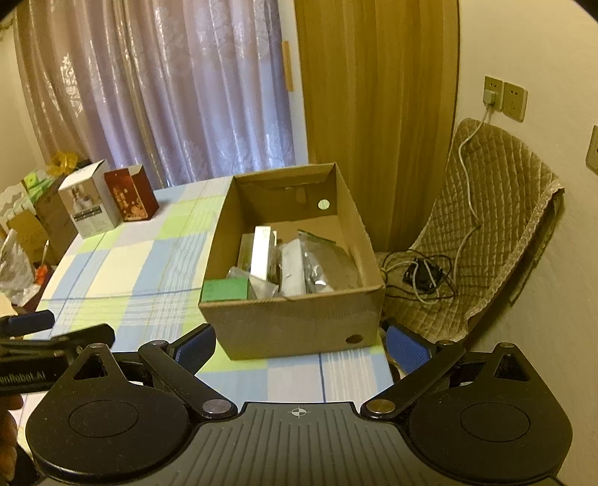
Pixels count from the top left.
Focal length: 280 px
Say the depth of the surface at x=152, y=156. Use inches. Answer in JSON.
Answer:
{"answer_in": 58.1}
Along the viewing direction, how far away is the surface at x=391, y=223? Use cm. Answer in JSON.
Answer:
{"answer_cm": 102.0}
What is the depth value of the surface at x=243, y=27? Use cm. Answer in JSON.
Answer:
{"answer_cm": 108.3}
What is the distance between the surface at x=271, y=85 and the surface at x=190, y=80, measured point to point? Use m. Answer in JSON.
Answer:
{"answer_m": 0.474}
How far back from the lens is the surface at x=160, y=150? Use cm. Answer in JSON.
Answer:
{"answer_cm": 147.6}
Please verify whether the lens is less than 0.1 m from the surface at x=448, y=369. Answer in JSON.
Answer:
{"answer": true}
